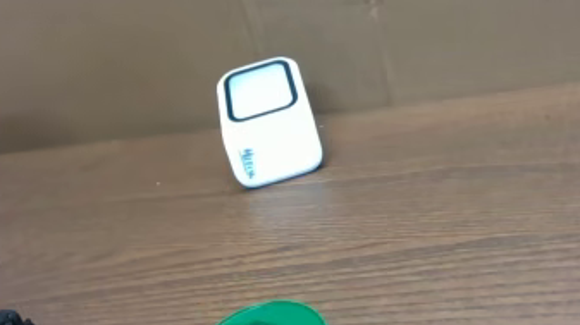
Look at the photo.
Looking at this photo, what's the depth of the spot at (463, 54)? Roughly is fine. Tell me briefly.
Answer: In camera coordinates, the spot at (463, 54) has a depth of 23 in.
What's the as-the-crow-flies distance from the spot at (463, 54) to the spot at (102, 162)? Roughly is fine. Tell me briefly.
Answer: The estimated distance from the spot at (102, 162) to the spot at (463, 54) is 19 in.
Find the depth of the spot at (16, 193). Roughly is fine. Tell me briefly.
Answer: From where the picture was taken, the spot at (16, 193) is about 29 in away.
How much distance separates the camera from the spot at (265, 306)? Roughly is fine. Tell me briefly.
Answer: The distance from the camera to the spot at (265, 306) is 11 in.
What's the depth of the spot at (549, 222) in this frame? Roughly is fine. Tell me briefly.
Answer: The camera is separated from the spot at (549, 222) by 15 in.
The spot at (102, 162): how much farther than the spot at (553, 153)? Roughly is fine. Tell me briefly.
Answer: The range offset of the spot at (102, 162) beyond the spot at (553, 153) is 11 in.
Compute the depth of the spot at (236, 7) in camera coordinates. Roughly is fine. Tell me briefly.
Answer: In camera coordinates, the spot at (236, 7) has a depth of 26 in.
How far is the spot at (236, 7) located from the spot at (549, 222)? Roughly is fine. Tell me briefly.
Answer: The 3D distance between the spot at (236, 7) and the spot at (549, 222) comes to 17 in.
